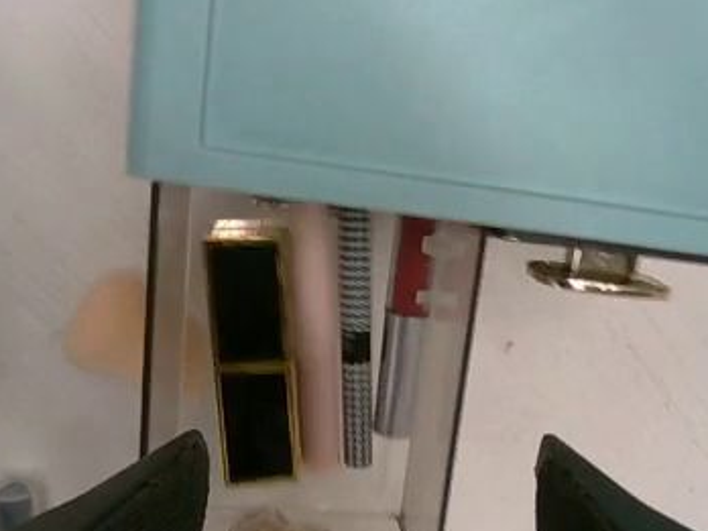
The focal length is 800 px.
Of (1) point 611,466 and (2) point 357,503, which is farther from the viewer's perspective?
(1) point 611,466

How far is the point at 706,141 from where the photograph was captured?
18.2cm

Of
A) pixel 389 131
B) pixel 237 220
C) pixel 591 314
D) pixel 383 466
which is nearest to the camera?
pixel 389 131

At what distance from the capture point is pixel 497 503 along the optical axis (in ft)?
1.16

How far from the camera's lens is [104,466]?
0.34 m

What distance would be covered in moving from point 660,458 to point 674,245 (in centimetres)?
20.9

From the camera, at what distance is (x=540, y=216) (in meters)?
0.18

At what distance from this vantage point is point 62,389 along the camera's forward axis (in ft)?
1.09

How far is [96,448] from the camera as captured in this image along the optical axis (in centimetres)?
33.6

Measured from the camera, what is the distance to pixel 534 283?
33.8 cm

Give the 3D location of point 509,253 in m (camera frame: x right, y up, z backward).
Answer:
(0.066, 0.005, -0.335)

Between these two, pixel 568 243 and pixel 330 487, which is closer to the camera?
pixel 568 243

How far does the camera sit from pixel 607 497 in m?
0.10

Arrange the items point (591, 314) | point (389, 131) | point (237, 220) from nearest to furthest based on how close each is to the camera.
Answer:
1. point (389, 131)
2. point (237, 220)
3. point (591, 314)

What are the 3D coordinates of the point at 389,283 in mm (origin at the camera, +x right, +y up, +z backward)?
(11, -6, -241)

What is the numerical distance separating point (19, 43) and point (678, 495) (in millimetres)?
339

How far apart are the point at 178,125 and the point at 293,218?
0.06 meters

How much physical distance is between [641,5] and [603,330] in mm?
194

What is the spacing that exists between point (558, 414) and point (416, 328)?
0.14 meters

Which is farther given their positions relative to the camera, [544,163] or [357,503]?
[357,503]

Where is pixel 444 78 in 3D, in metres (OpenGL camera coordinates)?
(0.020, 0.040, -0.176)

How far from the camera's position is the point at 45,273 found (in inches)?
12.72

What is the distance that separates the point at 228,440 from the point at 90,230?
129 mm
